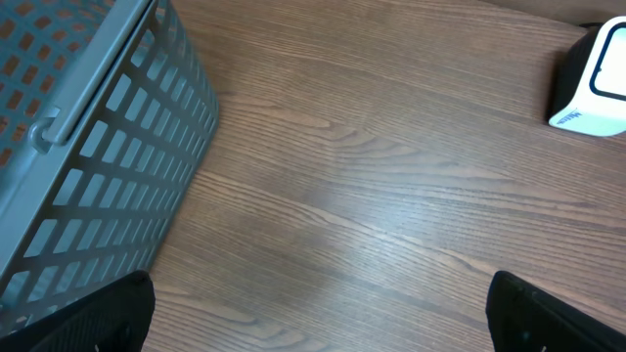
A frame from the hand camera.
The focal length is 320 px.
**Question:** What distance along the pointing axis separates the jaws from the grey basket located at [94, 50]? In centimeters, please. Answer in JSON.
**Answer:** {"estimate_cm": 12.8}

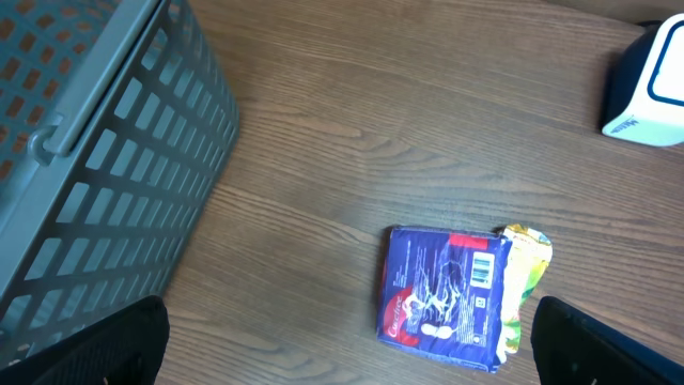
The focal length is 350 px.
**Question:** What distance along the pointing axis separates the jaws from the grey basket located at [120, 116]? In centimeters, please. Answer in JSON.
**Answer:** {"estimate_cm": 14.8}

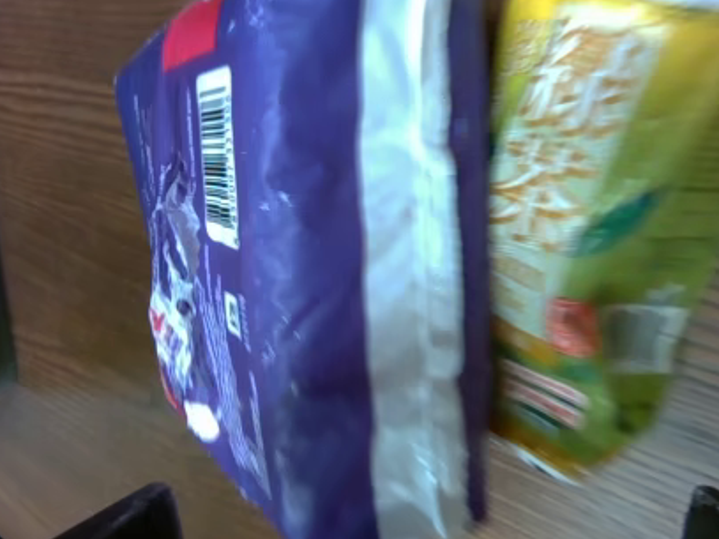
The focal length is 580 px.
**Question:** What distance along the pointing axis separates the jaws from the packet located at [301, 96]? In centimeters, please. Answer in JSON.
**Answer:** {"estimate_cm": 3.3}

